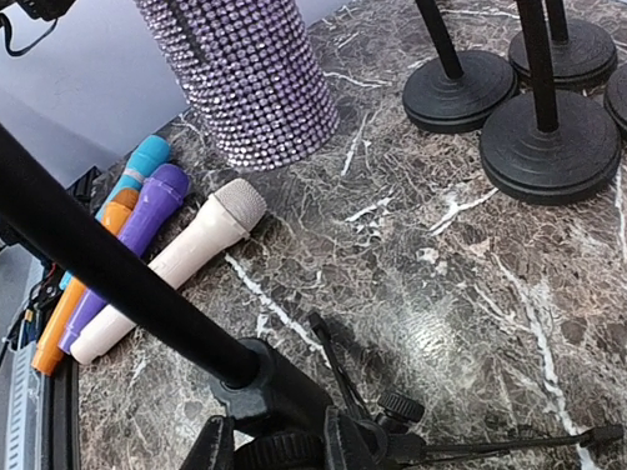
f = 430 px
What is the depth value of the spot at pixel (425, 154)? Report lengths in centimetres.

Somewhere near 34.5 centimetres.

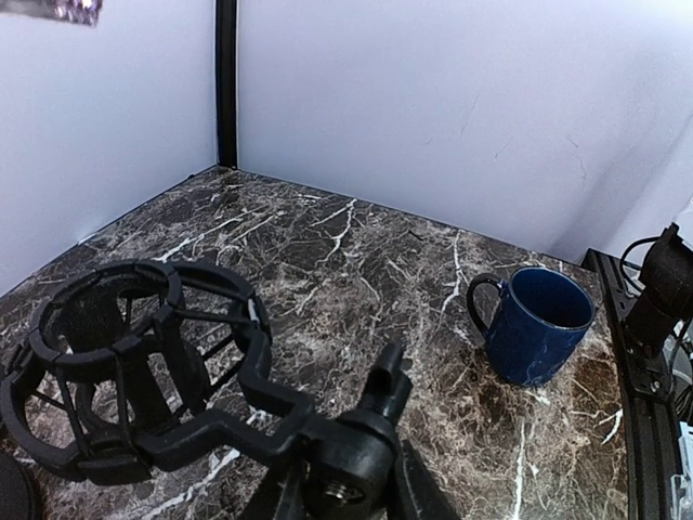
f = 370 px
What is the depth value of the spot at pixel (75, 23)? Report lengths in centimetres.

Somewhere near 33.8 centimetres.

